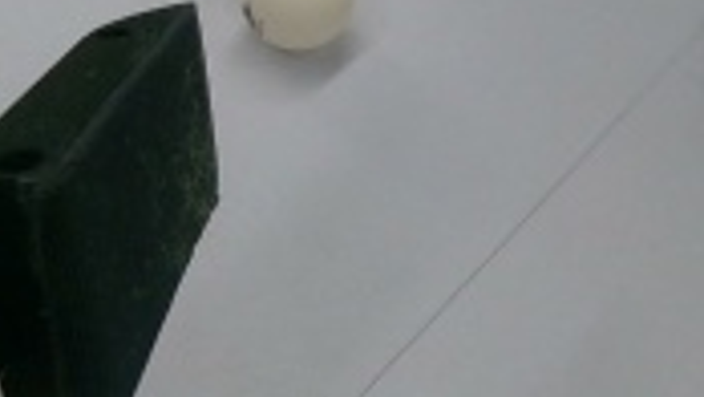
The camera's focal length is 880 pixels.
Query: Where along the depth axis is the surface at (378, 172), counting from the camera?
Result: I'd say 29.4 cm.
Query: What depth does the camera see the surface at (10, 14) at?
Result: Its depth is about 32.5 cm.
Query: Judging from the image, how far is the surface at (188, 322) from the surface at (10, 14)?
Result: 14.0 cm
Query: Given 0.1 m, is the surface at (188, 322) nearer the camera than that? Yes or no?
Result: no
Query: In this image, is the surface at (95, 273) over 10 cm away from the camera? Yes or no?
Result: no
